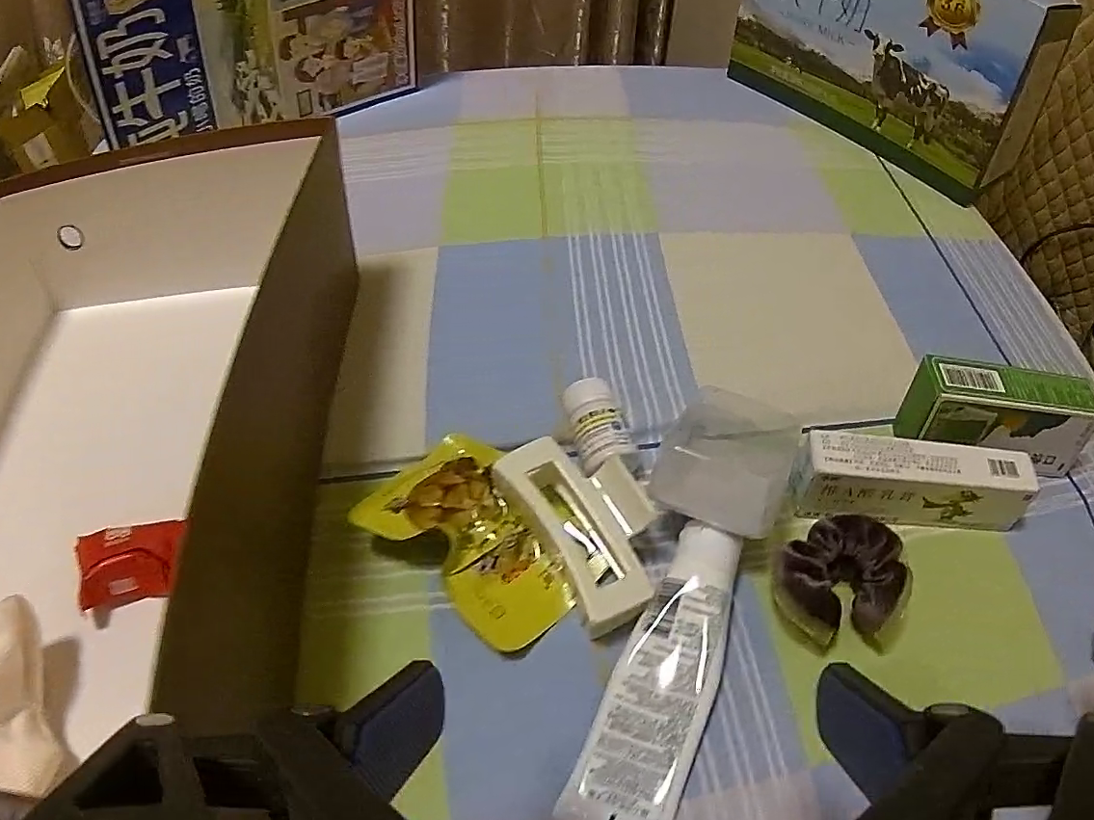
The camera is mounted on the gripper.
Hooking the red candy wrapper at (121, 563) and towing it leftward across the picture would take it which way, away from the centre or toward the centre?
(A) toward the centre
(B) away from the centre
=> B
To bring the dark scrunchie at (855, 550) horizontally closer to the yellow snack packet at (507, 589), is moving it rightward in the image the wrong way?
(A) yes
(B) no
=> A
To push the yellow snack packet at (507, 589) closer to the red candy wrapper at (121, 563), which way in the camera image should the gripper shove it, left or right?
(A) left
(B) right
=> A
